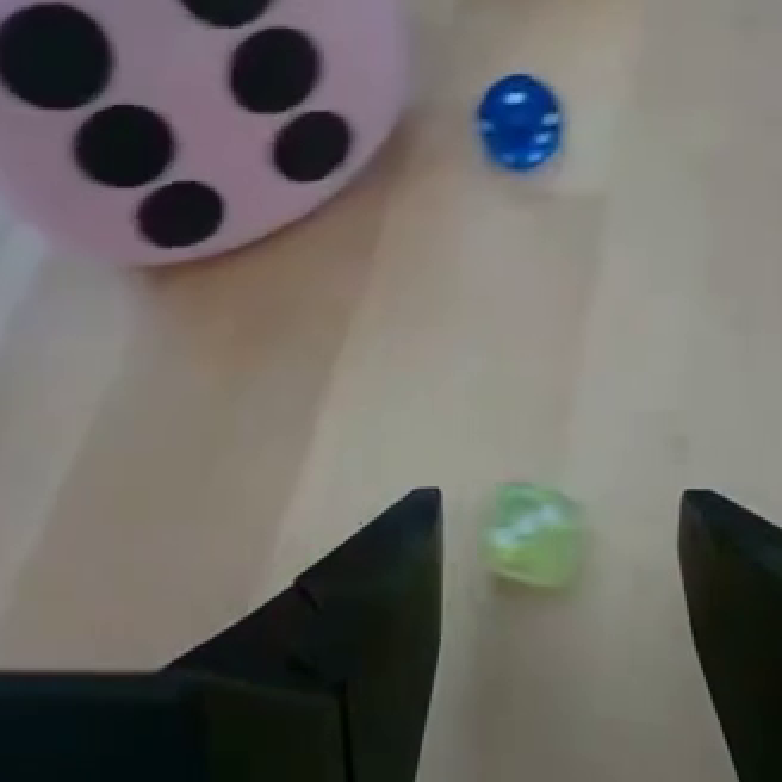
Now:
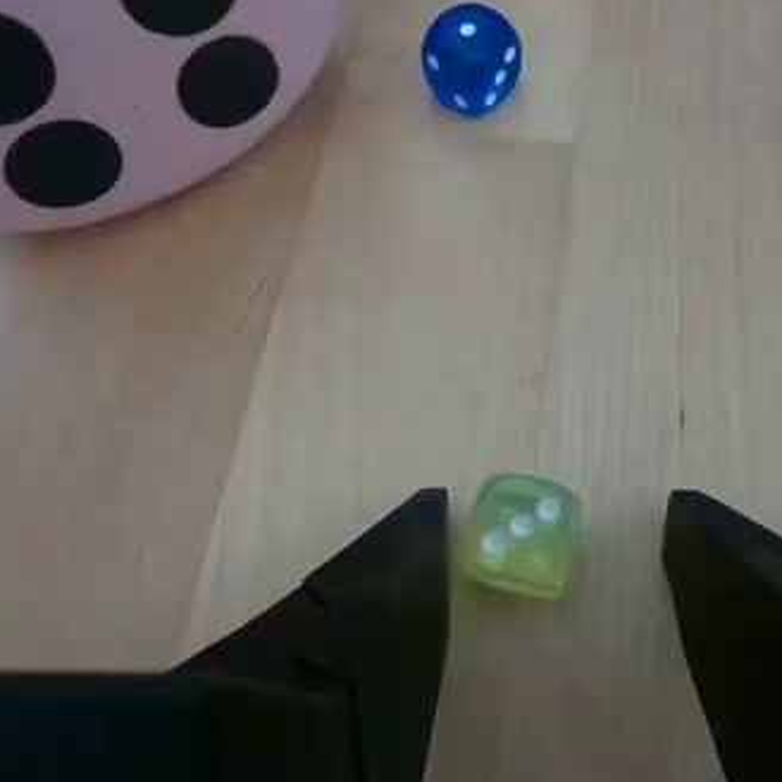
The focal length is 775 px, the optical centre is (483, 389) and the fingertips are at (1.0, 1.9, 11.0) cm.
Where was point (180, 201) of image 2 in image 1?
[272, 241]
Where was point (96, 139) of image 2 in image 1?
[205, 195]
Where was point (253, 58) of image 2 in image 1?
[332, 127]
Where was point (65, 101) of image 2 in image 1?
[182, 167]
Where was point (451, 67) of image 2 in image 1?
[502, 130]
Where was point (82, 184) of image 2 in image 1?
[193, 229]
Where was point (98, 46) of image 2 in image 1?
[210, 125]
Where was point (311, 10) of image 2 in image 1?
[381, 89]
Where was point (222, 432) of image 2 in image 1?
[293, 443]
